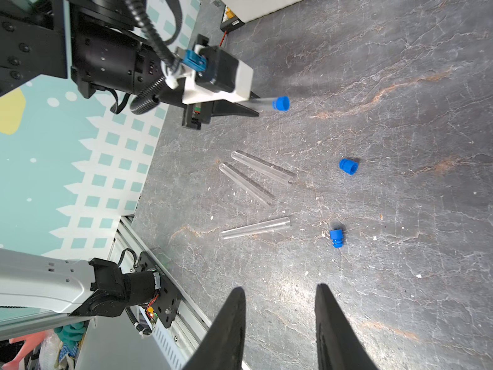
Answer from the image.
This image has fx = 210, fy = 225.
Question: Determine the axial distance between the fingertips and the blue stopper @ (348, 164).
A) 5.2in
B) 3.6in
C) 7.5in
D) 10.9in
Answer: C)

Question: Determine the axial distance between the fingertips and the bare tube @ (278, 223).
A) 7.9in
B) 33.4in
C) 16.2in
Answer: A)

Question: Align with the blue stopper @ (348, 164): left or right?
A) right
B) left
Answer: A)

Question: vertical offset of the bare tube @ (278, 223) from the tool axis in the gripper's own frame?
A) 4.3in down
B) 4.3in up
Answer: A)

